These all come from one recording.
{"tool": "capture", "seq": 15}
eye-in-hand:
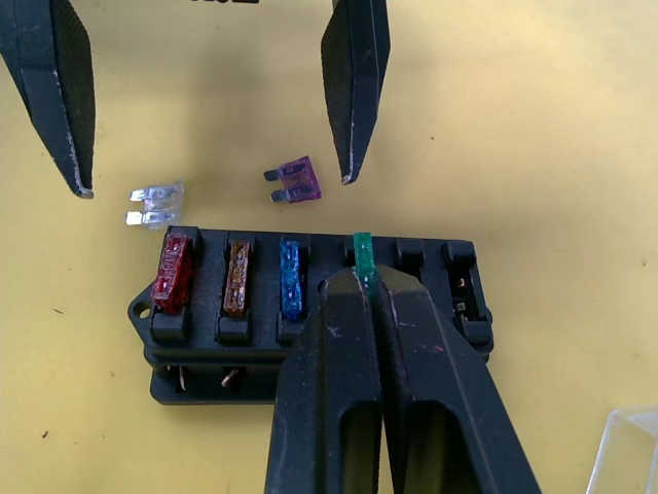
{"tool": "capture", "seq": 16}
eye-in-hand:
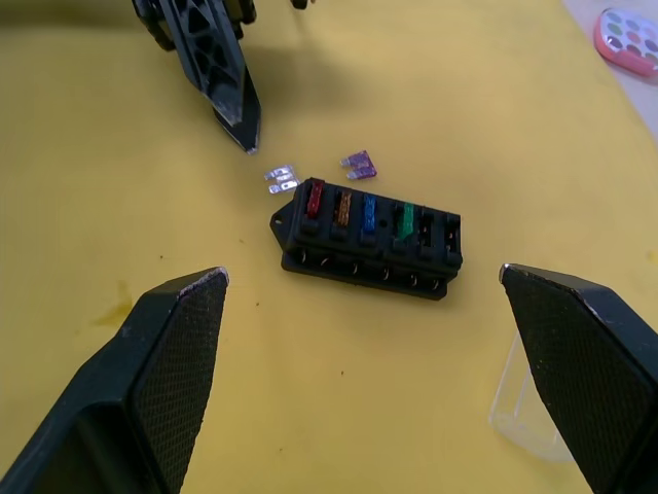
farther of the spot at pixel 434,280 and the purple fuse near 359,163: the purple fuse near 359,163
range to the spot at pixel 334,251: 20.3 centimetres
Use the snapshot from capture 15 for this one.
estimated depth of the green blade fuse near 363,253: 11.0 centimetres
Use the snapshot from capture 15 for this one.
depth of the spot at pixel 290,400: 6.0 centimetres
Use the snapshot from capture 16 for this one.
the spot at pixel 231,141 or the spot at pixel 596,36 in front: the spot at pixel 231,141
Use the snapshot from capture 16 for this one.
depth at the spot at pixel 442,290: 22.4 centimetres
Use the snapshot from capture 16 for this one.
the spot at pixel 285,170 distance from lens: 24.2 centimetres
